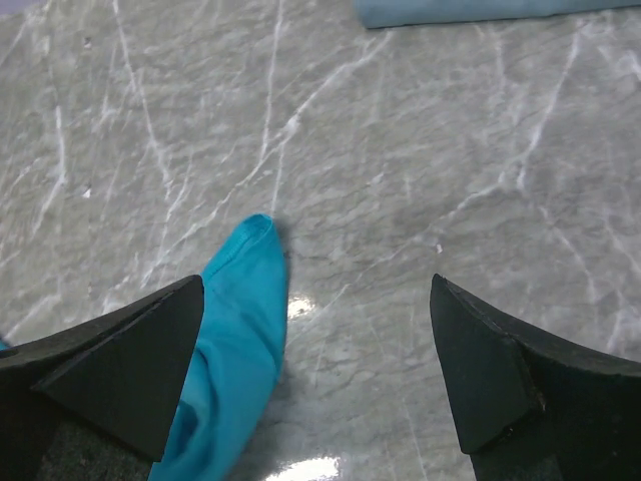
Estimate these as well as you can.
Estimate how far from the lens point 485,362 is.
It's about 0.096 m away.
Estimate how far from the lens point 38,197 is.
It's about 0.427 m away.
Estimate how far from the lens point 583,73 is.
It's about 0.346 m away.
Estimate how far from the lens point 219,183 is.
It's about 0.389 m away.
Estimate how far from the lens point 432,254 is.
It's about 0.333 m away.
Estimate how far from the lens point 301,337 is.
It's about 0.337 m away.
